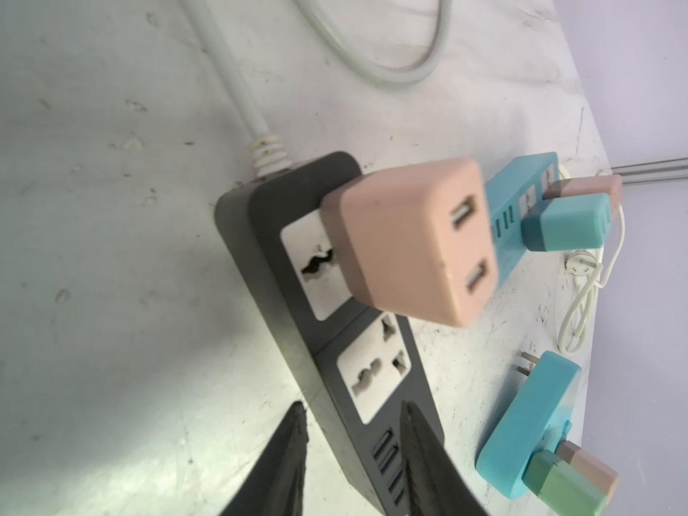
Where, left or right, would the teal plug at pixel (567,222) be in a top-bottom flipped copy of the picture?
Right
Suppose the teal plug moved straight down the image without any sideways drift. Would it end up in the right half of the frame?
Yes
